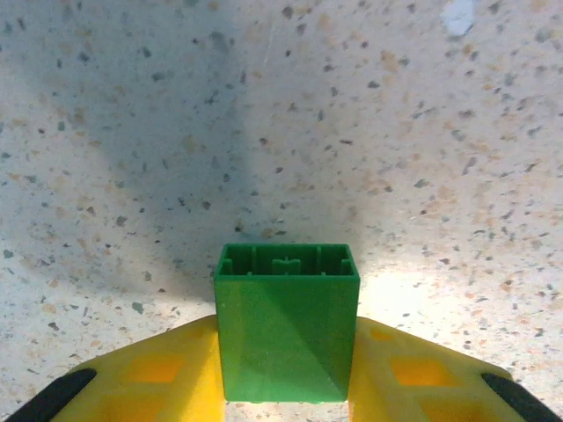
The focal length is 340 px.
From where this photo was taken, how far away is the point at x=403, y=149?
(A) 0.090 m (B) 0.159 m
(A)

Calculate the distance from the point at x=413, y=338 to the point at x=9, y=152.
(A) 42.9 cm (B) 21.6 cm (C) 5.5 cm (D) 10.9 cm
(D)

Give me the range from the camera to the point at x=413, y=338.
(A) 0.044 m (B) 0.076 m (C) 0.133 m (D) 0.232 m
(B)

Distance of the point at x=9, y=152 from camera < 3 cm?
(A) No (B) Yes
(A)

